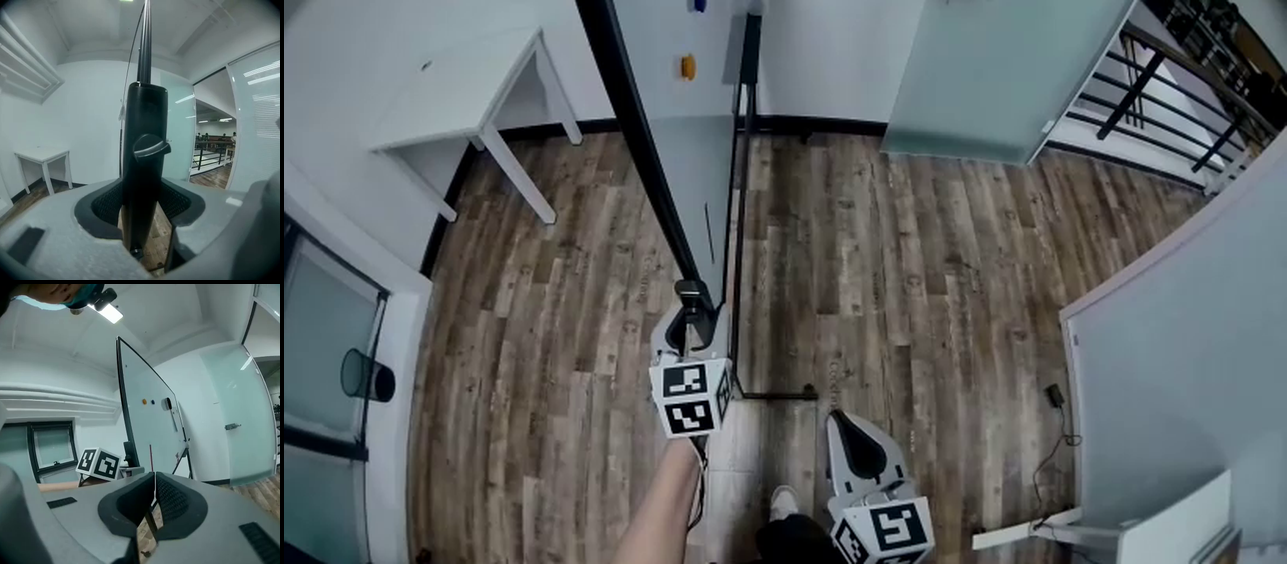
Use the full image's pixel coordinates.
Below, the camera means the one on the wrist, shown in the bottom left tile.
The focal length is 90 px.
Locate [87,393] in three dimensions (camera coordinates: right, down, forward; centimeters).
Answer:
(-95.5, -54.8, 151.1)

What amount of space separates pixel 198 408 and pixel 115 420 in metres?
2.060

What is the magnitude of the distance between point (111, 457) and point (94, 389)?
2.377 meters

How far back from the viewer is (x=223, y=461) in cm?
95.9

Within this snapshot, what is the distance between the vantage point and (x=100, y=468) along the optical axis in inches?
6.97

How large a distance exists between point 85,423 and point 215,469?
2641mm

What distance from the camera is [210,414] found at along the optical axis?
1118mm

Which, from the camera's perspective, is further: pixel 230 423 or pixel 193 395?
pixel 193 395

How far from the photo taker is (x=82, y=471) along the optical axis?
17.8cm

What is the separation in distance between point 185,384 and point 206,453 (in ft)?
4.013

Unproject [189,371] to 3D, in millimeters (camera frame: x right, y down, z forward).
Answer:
(843, -951, 1292)

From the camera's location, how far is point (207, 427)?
1.143 meters

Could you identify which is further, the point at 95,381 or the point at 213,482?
the point at 95,381

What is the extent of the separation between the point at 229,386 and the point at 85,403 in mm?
2624

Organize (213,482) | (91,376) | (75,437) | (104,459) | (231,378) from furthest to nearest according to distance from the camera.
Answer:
(91,376)
(75,437)
(213,482)
(231,378)
(104,459)

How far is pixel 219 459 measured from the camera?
1.004 metres

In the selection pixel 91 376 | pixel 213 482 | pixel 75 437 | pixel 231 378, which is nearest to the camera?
pixel 231 378

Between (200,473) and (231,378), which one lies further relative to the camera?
(200,473)

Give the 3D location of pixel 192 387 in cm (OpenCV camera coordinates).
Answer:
(85.7, -62.7, 128.3)

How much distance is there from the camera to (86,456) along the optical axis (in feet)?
0.670

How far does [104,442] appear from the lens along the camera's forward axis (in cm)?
212.1

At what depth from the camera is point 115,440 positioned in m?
2.357

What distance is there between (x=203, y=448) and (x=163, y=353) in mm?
2170
